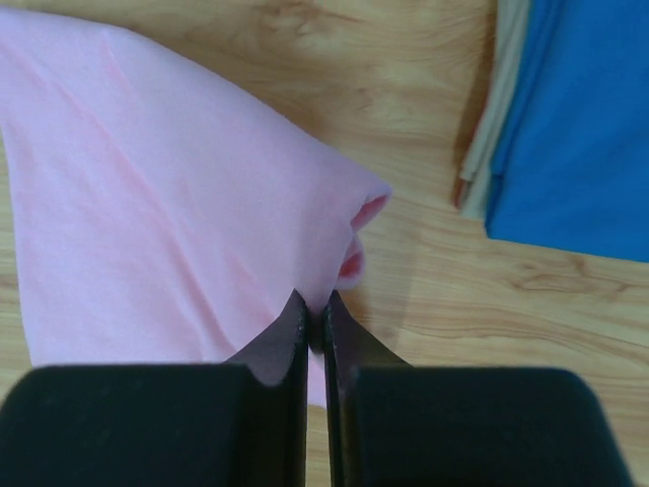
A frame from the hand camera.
In the real scene, the spot at pixel <447, 84> and the spot at pixel <471, 150> are separated by 0.043 m, point to point.
The spot at pixel <164, 18> is at a depth of 0.214 m.
The spot at pixel <628, 177> has a depth from the camera of 0.205 m.
